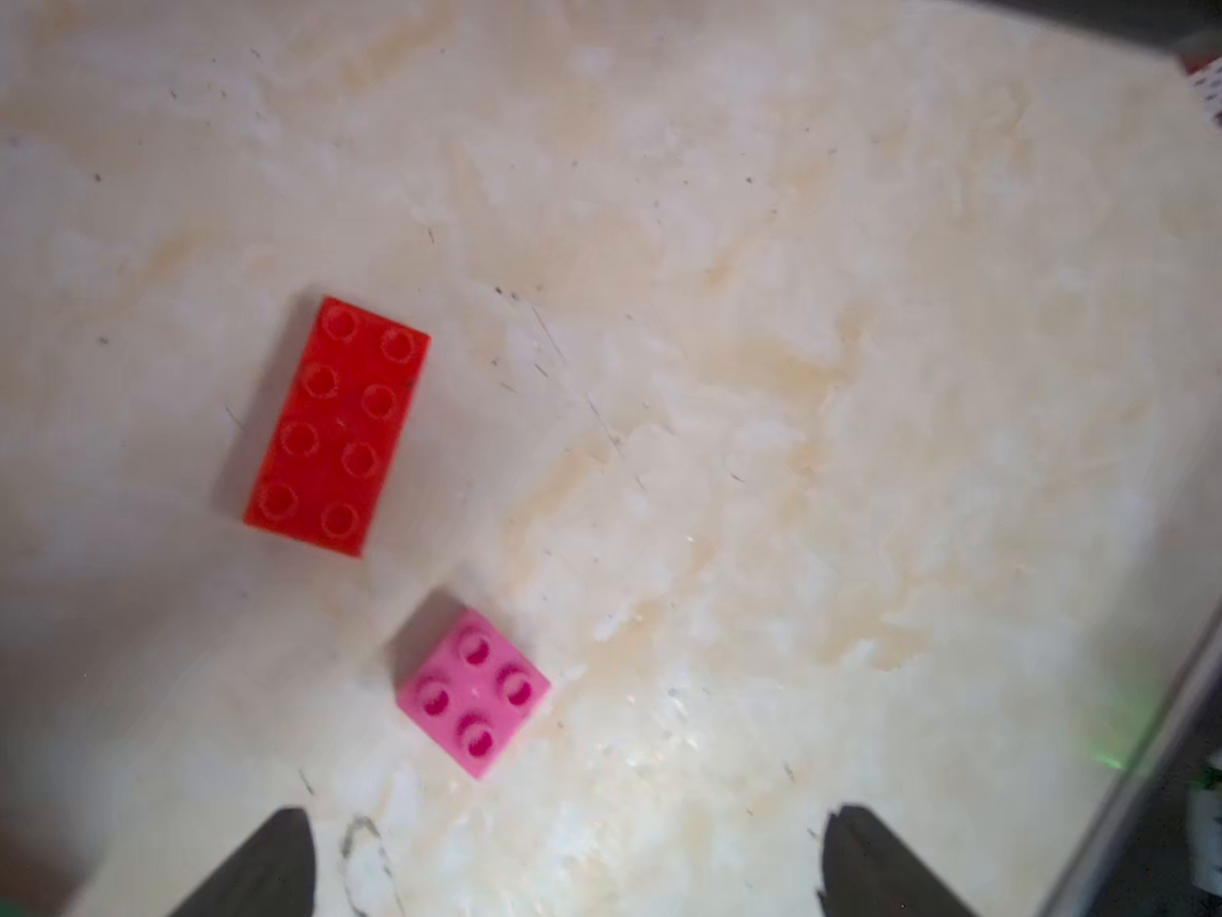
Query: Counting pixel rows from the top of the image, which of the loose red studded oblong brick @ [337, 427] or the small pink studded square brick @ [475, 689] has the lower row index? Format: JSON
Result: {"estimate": "the loose red studded oblong brick"}
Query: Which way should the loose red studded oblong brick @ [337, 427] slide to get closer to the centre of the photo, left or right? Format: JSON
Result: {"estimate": "right"}
